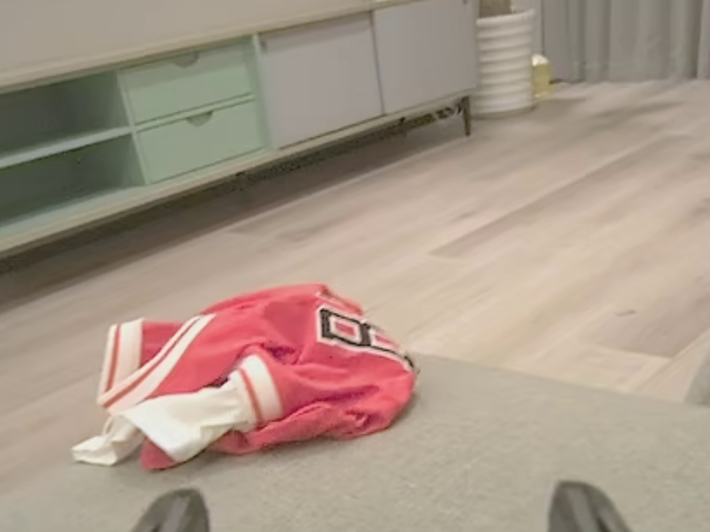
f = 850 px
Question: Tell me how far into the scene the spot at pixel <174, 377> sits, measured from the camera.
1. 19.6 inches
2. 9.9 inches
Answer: 1.

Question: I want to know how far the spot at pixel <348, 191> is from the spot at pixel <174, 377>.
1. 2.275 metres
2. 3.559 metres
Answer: 1.

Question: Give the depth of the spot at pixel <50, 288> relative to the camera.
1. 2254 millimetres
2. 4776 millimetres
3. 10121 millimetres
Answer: 1.

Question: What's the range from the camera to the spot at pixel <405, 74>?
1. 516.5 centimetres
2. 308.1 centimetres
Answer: 2.

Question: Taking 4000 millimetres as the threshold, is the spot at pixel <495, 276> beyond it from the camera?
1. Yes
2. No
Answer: 2.

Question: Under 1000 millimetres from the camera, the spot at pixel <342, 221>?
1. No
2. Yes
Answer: 1.

